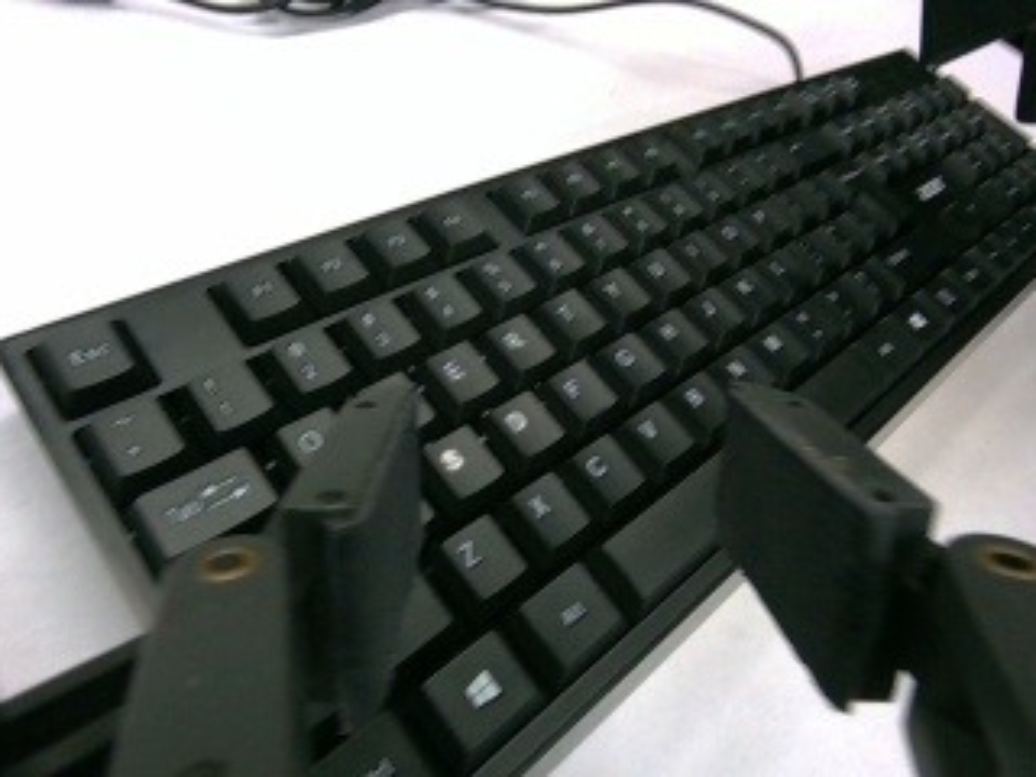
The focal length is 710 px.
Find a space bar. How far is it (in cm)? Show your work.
Position in the image: (658, 545)
Edge pixels: (650, 509), (695, 564)
Apparent size = √((695 − 650)² + (564 − 509)²) = 71 px
Actual size ≈ 1.6 cm
Depth = focal length × actual size / apparent size = 710 × 1.6 / 71 = 16.0 cm
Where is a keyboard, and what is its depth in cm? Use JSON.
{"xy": [788, 241], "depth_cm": 24.1}
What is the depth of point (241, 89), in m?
0.237
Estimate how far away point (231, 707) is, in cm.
5.2
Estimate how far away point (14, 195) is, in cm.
18.6
